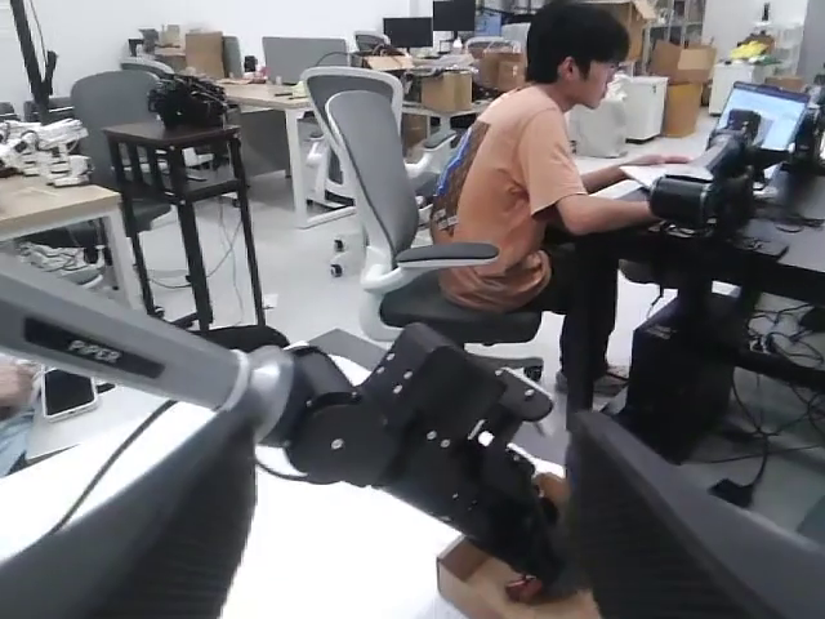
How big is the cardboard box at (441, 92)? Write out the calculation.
True span ≈ 27.3 cm
Opposite edges: (422, 92), (471, 92)
Span in pixels = 471 - 422 = 49 px
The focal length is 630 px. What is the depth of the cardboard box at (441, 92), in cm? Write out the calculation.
Distance from the camera = focal length × true span / span in pixels = 630 × 27.3 / 49 = 351.0 cm
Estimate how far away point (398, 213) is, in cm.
180.1
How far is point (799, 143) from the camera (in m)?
1.699
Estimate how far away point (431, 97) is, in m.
3.512
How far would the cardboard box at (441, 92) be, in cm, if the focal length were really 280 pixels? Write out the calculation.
Distance from the camera = focal length × true span / span in pixels = 280 × 27.3 / 49 = 156.0 cm
